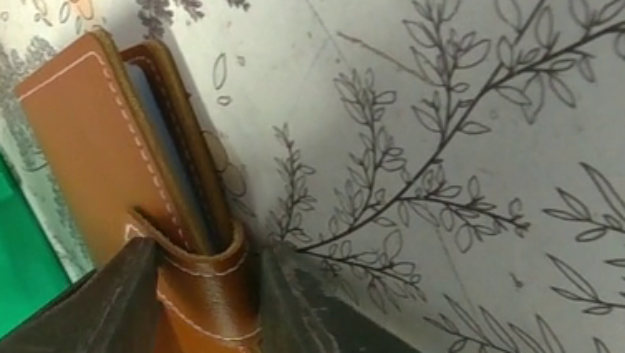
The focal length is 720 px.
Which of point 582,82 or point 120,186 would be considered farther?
point 120,186

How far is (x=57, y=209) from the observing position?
0.27 metres

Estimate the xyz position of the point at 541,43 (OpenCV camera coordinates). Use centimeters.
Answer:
(2.5, -1.5, 8.5)

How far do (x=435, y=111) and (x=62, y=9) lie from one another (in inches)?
4.69

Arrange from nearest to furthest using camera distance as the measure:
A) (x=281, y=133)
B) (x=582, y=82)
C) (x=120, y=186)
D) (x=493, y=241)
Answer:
(x=582, y=82)
(x=493, y=241)
(x=281, y=133)
(x=120, y=186)

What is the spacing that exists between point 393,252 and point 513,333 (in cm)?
2.3

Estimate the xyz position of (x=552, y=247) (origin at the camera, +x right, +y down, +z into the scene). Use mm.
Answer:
(30, 9, 97)

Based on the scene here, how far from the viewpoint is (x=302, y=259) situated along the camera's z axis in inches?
5.67

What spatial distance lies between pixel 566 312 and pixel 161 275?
8.9cm

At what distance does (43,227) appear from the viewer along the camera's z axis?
0.961 ft

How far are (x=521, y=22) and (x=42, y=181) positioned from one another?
0.728 feet

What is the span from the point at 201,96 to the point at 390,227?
0.165ft

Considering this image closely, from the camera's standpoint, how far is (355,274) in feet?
0.43

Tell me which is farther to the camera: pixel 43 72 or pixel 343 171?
pixel 43 72

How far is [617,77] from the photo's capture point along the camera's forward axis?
0.08 meters

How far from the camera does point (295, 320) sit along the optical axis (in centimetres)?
10.1

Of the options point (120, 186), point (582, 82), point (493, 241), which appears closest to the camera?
point (582, 82)

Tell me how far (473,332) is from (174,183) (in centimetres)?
6.7

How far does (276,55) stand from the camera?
12.2 cm

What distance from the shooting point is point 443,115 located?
100 millimetres

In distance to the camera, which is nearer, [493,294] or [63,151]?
[493,294]

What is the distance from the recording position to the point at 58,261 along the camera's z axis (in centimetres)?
29.4

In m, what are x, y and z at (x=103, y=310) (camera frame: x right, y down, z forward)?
(-0.030, 0.019, 0.099)
